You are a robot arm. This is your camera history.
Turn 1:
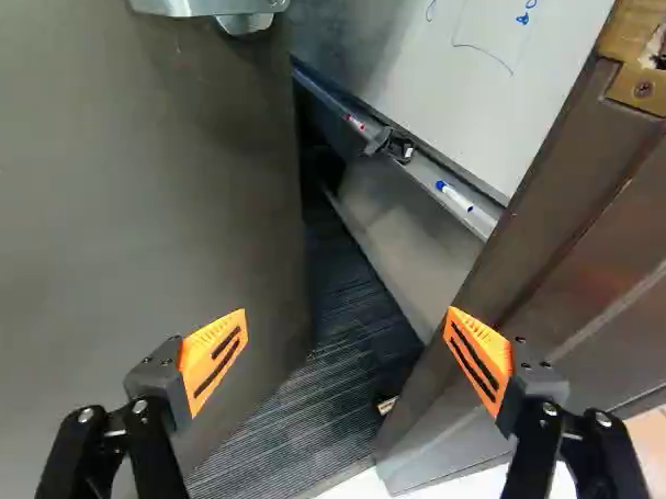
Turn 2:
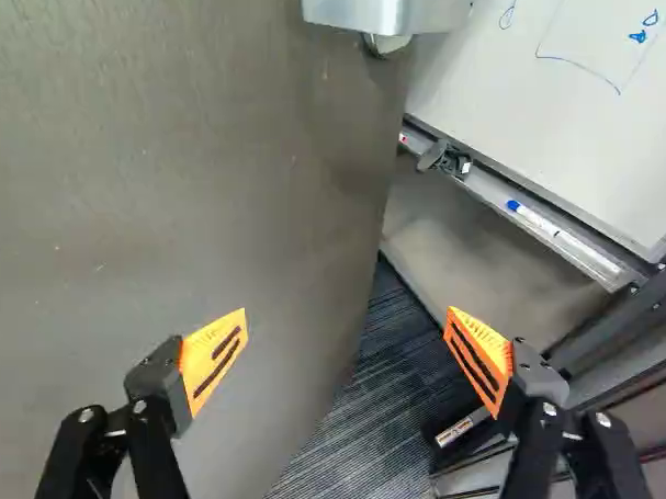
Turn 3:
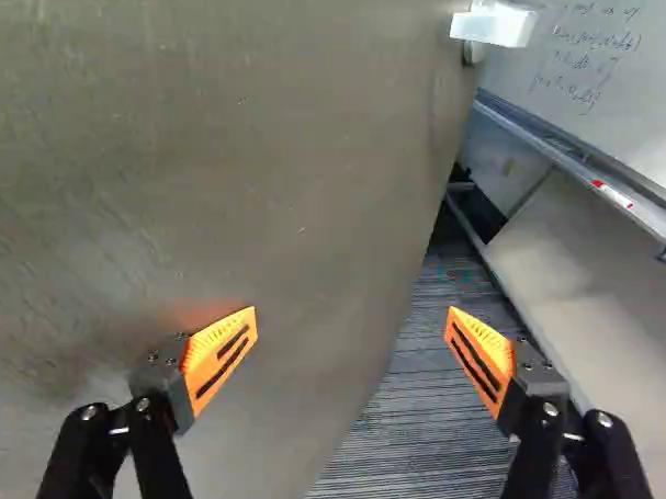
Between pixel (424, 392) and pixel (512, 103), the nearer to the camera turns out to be pixel (424, 392).
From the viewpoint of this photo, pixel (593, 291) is 86.1 centimeters away.
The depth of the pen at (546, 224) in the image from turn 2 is 53.2 centimeters.
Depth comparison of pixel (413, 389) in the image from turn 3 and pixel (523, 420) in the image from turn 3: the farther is pixel (413, 389) in the image from turn 3.
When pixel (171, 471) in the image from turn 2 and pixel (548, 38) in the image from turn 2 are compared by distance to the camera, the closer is pixel (171, 471) in the image from turn 2.
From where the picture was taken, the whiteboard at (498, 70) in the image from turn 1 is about 47.9 centimeters away.
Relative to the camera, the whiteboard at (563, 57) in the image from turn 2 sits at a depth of 45.5 centimeters.
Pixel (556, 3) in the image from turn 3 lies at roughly 83.0 centimeters from the camera.
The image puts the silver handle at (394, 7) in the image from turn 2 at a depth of 13.9 centimeters.
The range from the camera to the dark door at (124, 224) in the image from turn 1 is 32.6 centimeters.
